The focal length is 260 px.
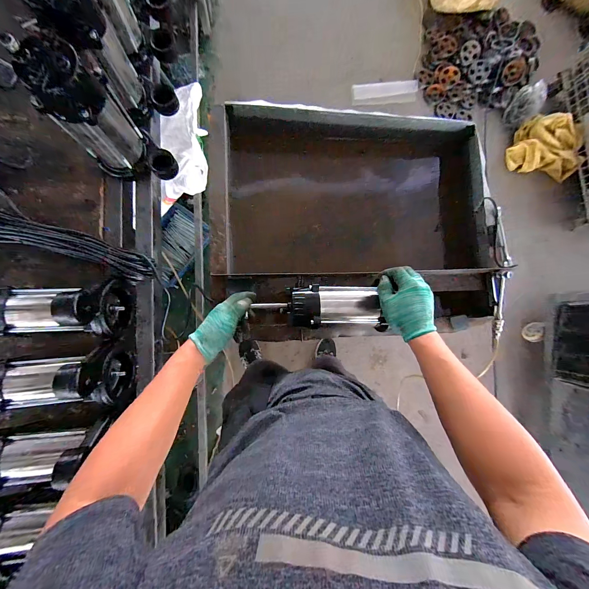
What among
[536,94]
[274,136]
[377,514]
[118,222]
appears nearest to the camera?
[377,514]

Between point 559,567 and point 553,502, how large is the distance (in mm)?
78

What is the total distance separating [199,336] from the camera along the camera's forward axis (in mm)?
451

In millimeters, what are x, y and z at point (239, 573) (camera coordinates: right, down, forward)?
(-39, 199, 186)

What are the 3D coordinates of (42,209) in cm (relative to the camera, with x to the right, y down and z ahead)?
(-55.8, -18.9, 57.8)

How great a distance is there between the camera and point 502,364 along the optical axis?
1.53m

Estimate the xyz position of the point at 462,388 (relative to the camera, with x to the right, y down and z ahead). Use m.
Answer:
(0.248, 0.138, 0.383)

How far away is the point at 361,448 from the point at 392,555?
11.3cm

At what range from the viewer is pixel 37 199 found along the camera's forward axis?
585 millimetres

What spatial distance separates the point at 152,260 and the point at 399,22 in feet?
6.72

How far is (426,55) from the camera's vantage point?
5.054 ft

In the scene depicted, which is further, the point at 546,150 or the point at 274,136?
the point at 546,150

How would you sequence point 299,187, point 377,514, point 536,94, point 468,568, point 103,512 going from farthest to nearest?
point 536,94 → point 299,187 → point 103,512 → point 377,514 → point 468,568

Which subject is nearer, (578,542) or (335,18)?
(578,542)

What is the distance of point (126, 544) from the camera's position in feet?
0.84

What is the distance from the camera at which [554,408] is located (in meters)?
1.41

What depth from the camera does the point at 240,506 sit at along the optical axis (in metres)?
0.23

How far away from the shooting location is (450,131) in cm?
72.5

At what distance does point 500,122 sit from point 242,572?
222.7 centimetres

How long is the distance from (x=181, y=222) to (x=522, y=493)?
1432 mm

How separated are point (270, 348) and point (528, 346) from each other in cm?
150.5

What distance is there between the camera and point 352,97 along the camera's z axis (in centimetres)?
155.6

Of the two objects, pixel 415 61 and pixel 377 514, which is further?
pixel 415 61
